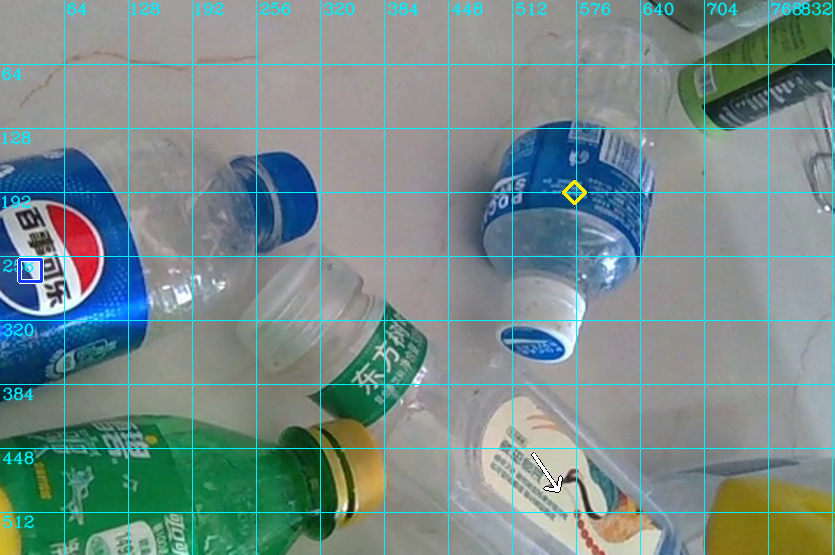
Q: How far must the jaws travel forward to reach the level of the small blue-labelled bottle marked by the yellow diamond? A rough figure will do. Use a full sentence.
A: The small blue-labelled bottle marked by the yellow diamond is 0.17 m ahead.
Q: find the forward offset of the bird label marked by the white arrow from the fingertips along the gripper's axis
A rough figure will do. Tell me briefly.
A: Looks like 0.09 m.
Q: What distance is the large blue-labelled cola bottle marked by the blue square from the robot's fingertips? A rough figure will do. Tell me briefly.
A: That's about 0.10 m.
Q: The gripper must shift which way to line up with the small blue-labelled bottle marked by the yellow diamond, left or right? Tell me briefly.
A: Pretty sure it's right.
